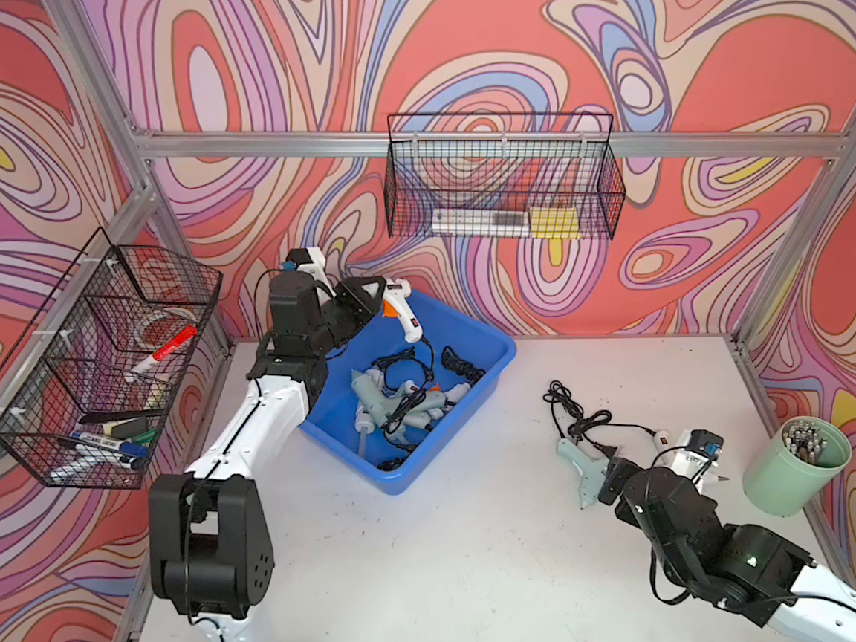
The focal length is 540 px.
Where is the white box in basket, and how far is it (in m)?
(493, 222), 0.848 m
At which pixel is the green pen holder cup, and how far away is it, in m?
(801, 458), 0.847 m
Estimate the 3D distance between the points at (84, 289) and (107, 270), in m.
0.06
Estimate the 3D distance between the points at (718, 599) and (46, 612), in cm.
84.3
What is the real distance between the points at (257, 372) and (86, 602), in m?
0.48
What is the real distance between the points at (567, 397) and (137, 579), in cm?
85.2
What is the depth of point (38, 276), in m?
0.72
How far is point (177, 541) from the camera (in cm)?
48.7
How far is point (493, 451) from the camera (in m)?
1.03
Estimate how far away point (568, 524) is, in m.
0.95
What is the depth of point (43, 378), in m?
0.68
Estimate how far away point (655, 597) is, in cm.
62.6
